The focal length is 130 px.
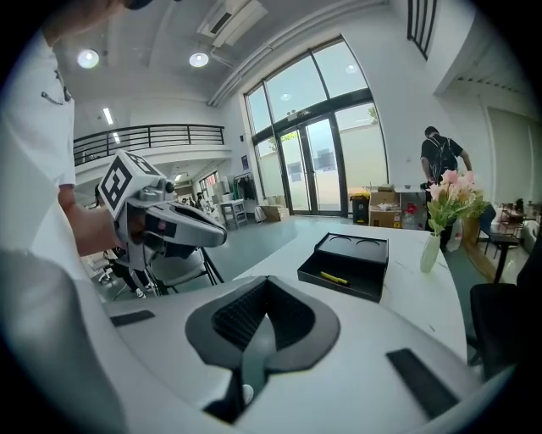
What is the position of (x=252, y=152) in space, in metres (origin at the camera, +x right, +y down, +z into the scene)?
(-0.571, -2.047, 3.961)

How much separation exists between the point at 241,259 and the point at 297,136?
319.5cm

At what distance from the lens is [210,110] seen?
385.2cm

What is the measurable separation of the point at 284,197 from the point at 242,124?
2.79 metres

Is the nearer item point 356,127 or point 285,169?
point 356,127

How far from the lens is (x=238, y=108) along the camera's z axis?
11.643 ft

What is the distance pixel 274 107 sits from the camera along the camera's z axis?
121.13 inches

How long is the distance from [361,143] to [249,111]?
11.942 feet

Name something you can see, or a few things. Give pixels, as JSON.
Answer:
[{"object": "box", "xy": [336, 288]}]

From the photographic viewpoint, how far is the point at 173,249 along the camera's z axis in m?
0.17

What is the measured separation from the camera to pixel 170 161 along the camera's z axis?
3.04 metres

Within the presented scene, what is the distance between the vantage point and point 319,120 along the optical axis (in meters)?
2.53

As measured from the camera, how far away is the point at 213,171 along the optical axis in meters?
5.53

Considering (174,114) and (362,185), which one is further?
(174,114)

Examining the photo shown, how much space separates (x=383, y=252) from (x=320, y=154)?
3099 millimetres

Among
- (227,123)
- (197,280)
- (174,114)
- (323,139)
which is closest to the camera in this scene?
(197,280)

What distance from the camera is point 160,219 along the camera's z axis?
0.12m

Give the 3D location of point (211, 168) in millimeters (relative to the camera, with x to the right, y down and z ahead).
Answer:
(-2744, -2140, 5477)
